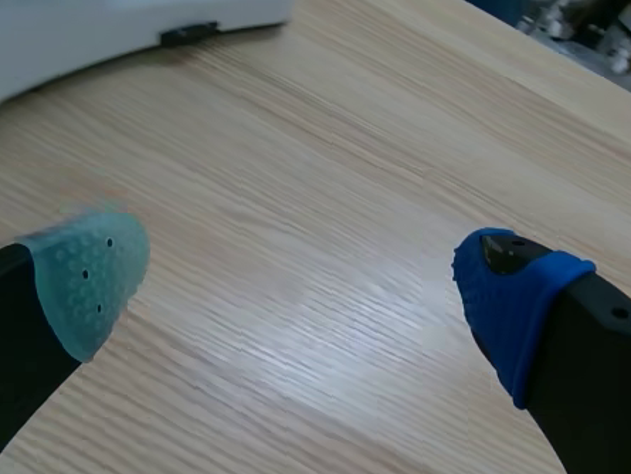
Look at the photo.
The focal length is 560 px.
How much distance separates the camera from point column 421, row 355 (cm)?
31.3 centimetres
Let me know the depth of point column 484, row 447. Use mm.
296 millimetres
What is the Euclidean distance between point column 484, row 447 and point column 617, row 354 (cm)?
24.0 centimetres
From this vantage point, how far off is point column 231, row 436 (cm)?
26.6 centimetres
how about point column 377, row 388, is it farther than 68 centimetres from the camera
Nope
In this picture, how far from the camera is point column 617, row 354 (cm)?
8.1 centimetres
